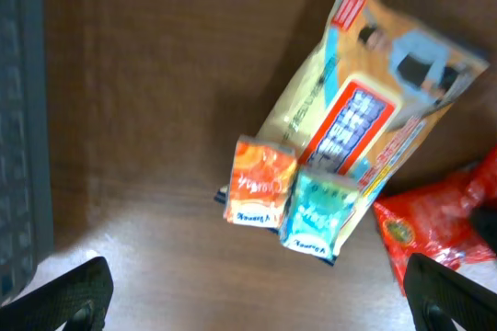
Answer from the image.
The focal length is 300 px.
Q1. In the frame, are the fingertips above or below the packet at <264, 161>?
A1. Below.

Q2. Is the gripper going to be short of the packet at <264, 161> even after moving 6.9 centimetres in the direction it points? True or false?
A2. True.

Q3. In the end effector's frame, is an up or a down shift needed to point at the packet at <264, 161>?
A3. Down.

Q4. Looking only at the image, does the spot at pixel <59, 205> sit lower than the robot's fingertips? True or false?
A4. False.

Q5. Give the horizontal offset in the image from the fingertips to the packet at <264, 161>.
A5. 0.4 centimetres right.

